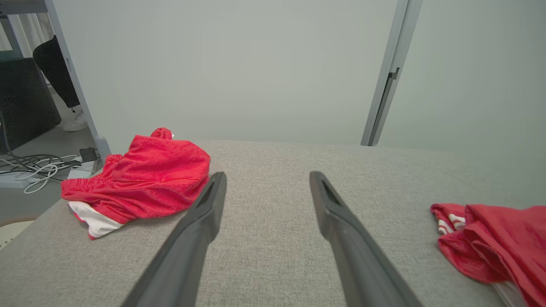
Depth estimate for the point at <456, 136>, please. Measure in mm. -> 720 millimeters, roughly.
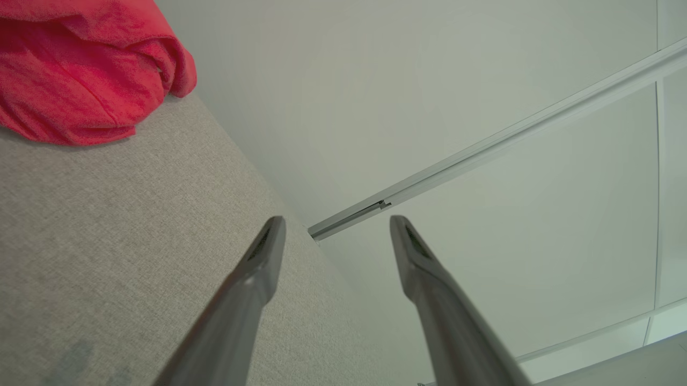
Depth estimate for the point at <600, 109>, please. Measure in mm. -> 651 millimeters, roughly.
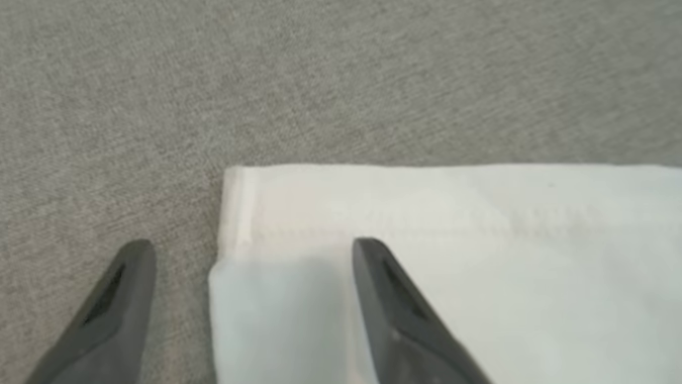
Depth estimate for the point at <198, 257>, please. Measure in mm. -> 106 millimeters, roughly.
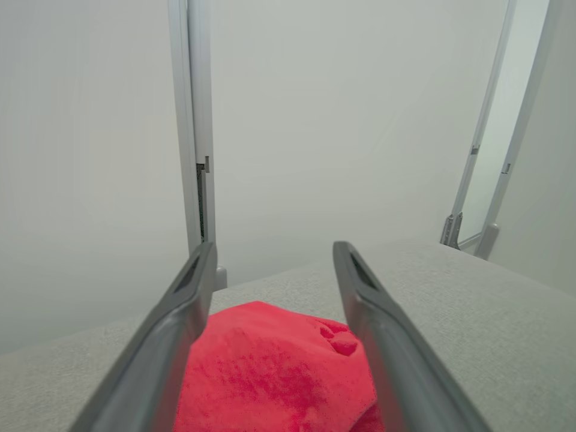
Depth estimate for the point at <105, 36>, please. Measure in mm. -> 438 millimeters, roughly.
